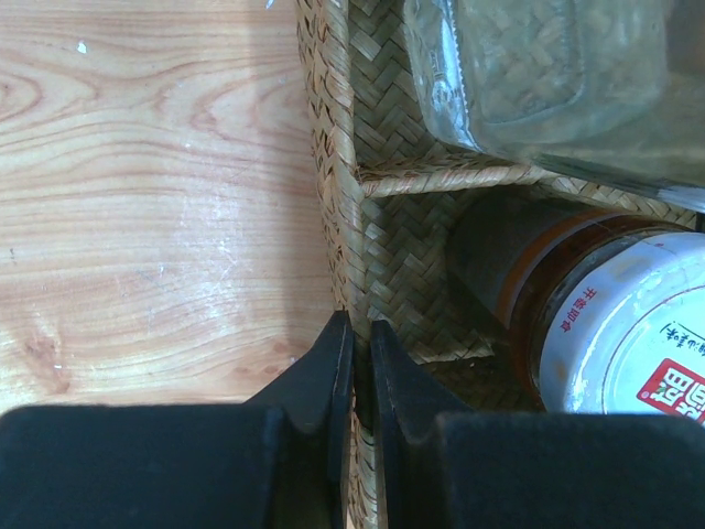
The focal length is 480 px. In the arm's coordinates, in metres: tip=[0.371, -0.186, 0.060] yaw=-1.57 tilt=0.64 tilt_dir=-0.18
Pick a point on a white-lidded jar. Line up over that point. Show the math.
White-lidded jar: at (672, 324)
Spot straight below the gripper: (349, 288)
Gap right in the image ≈ 0.060 m
Gap up in the image ≈ 0.020 m (as if seen from straight overhead; perspective puts the point's pixel below the landing spot)
Image right, in the arm's axes = (cos(yaw), sin(yaw)) = (cos(-1.57), sin(-1.57)) = (0.001, -1.000)
Image up, in the arm's axes = (-sin(yaw), cos(yaw)) = (1.000, 0.001)
Move = gap right * image right + gap up * image up = 0.060 * (0.001, -1.000) + 0.020 * (1.000, 0.001) = (0.020, -0.060) m
Target = tip + move = (0.371, -0.186) + (0.020, -0.060) = (0.391, -0.246) m
Distance to move = sqrt(0.020^2 + (-0.060)^2) = 0.063 m
Lined up already (within 0.02 m)? 0.063 >= 0.02, so no
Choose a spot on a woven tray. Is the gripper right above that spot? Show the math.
Woven tray: at (399, 182)
Spot straight below the gripper: (349, 288)
Gap right in the image ≈ 0.006 m
Gap up in the image ≈ 0.047 m
Image right, in the arm's axes = (cos(yaw), sin(yaw)) = (cos(-1.57), sin(-1.57)) = (0.001, -1.000)
Image up, in the arm's axes = (-sin(yaw), cos(yaw)) = (1.000, 0.001)
Move = gap right * image right + gap up * image up = 0.006 * (0.001, -1.000) + 0.047 * (1.000, 0.001) = (0.047, -0.006) m
Target = tip + move = (0.371, -0.186) + (0.047, -0.006) = (0.418, -0.192) m
Distance to move = sqrt(0.047^2 + (-0.006)^2) = 0.047 m
Lined up (within 0.02 m)? 0.047 >= 0.02, so no
